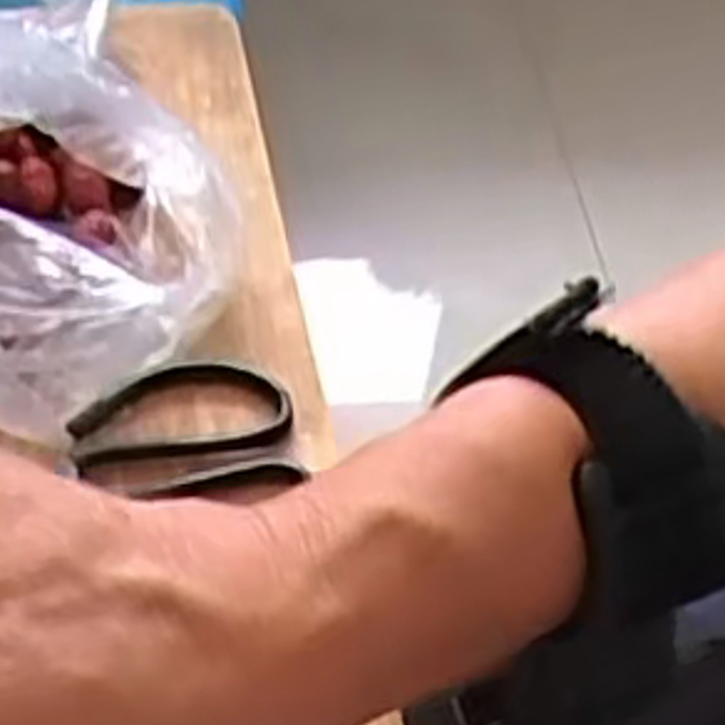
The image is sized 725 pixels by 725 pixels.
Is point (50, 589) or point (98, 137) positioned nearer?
point (50, 589)

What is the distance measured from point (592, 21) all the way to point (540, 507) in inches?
55.24

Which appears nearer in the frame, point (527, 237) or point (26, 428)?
point (26, 428)

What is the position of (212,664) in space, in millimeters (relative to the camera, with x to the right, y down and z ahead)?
(-21, 42, 218)

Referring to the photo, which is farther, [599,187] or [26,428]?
[599,187]

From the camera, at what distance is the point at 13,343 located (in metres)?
0.56

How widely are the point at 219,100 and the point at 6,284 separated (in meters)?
0.18

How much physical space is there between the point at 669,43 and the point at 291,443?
122.2cm

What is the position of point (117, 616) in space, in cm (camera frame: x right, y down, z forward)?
(-3.4, 3.5, 21.3)

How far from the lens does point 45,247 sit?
55.6 centimetres

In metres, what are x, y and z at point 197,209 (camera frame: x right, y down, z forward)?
(-0.065, -0.060, 0.605)

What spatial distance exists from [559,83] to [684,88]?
0.19m

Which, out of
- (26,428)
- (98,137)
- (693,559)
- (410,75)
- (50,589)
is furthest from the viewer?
(410,75)

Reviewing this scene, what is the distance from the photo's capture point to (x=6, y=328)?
1.818 ft

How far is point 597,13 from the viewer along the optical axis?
159.8cm

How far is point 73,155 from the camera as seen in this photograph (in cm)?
60.7

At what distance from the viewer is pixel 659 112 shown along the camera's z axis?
5.551ft

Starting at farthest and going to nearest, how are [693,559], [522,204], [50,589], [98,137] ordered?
[522,204]
[98,137]
[693,559]
[50,589]

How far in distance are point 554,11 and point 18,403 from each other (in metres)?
1.13

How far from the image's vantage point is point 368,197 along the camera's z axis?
1538mm

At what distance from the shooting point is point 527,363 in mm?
271

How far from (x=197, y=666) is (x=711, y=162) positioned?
161.3cm

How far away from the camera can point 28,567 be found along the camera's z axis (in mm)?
211
